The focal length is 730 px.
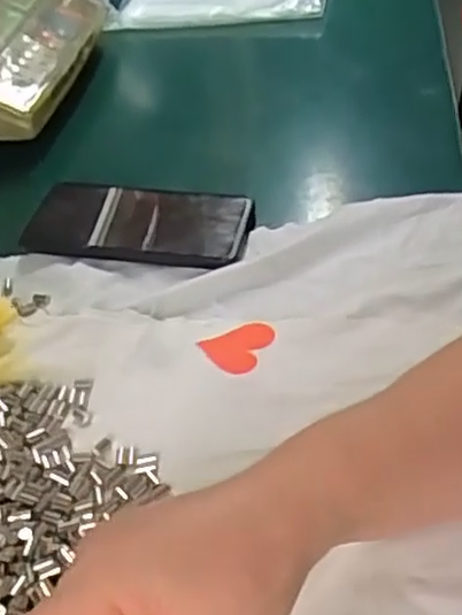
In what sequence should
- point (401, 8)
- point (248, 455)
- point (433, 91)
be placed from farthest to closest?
point (401, 8) > point (433, 91) > point (248, 455)

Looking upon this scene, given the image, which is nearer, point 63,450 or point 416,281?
point 63,450

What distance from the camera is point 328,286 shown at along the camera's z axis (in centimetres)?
47.8

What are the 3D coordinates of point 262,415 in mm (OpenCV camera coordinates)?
(18, 61, 409)

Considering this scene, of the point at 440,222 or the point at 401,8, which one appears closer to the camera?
the point at 440,222

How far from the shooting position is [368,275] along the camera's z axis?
48.3 cm

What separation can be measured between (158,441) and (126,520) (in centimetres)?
13.9

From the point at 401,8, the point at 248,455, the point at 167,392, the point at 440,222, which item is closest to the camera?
the point at 248,455

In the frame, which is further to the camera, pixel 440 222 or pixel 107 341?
pixel 440 222

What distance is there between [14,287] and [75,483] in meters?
0.18

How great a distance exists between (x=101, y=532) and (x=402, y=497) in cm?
11.4

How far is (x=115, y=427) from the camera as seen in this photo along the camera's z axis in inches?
16.44

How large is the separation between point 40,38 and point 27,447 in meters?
0.47

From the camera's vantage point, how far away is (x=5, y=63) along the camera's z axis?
675mm

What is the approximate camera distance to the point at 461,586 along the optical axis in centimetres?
31.7

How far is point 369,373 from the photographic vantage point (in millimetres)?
418

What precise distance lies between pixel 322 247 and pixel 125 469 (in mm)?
207

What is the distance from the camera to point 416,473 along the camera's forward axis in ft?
0.90

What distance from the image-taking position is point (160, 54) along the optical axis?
0.85 m

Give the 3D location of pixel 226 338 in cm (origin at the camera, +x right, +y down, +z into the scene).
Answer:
(-0.2, 2.0, 45.6)

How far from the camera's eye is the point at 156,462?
39.2cm

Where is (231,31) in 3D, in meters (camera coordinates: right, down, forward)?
(0.002, -0.309, 0.823)

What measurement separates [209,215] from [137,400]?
168 mm
